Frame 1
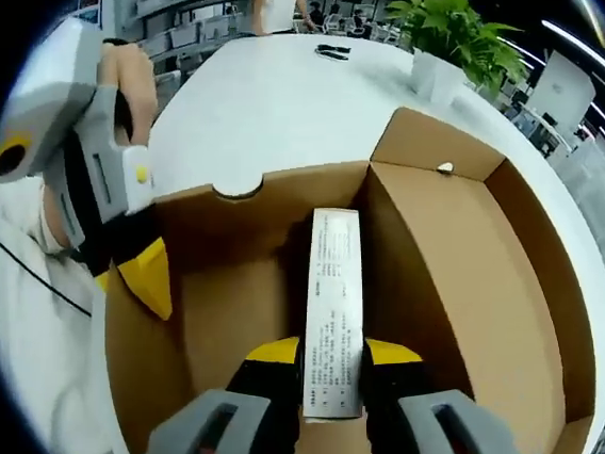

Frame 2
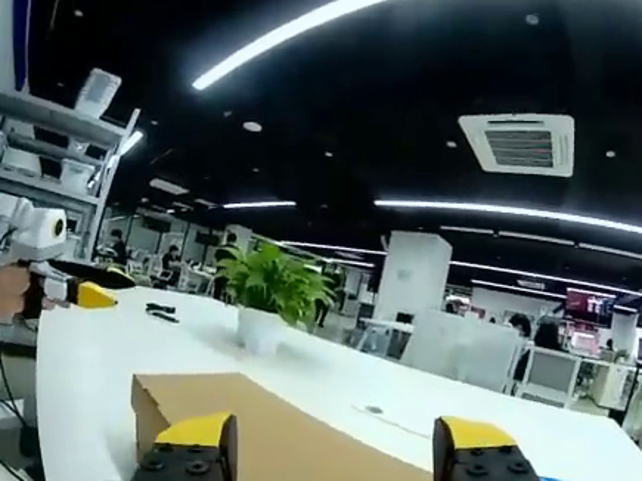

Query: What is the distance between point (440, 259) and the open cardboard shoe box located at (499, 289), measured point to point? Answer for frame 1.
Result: I get 5.5 centimetres.
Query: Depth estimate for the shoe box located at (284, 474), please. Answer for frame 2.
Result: 17.2 centimetres or so.
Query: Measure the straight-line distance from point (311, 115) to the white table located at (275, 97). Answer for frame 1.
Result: Around 10.3 centimetres.
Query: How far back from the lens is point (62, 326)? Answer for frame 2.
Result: Estimated at 53.0 centimetres.
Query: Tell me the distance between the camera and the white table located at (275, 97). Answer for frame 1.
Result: Approximately 37.8 centimetres.
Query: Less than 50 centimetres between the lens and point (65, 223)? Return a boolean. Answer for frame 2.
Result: true
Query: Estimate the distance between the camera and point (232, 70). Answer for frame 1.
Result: Depth: 50.4 centimetres.
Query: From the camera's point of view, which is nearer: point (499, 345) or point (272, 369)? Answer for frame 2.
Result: It's point (272, 369).
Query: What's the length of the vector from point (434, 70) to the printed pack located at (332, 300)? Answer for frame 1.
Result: Roughly 57.6 centimetres.
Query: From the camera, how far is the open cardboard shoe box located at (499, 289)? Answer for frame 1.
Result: Its depth is about 9.2 centimetres.
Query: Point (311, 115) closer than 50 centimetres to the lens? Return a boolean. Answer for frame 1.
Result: true
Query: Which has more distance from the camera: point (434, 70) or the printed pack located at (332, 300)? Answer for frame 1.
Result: That's point (434, 70).
